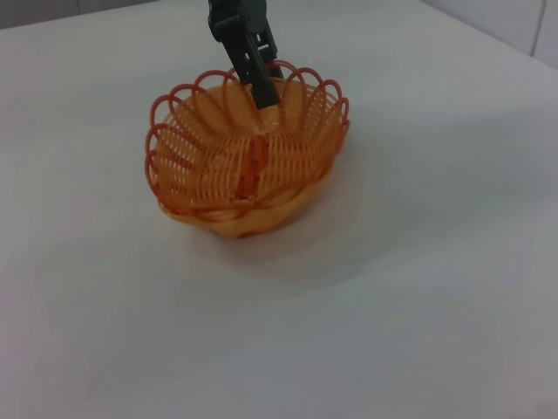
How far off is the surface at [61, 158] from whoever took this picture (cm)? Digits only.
43.0

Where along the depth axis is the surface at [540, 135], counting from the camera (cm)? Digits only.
41.5

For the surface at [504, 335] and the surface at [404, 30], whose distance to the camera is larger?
surface at [404, 30]

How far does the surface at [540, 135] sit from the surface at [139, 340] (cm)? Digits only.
33.2

